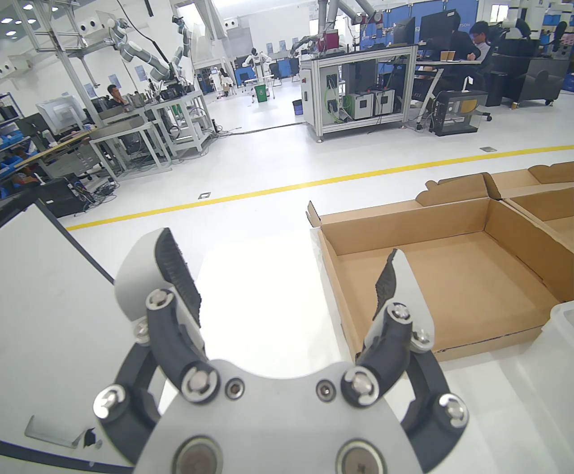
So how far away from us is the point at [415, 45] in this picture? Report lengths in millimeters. Around 2298mm
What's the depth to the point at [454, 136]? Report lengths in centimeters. Around 237.0cm
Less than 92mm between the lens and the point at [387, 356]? Yes
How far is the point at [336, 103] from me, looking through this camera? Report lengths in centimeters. Around 275.6cm
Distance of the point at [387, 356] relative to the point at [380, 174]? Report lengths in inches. Around 88.1in
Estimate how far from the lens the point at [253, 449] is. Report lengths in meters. Around 0.049m
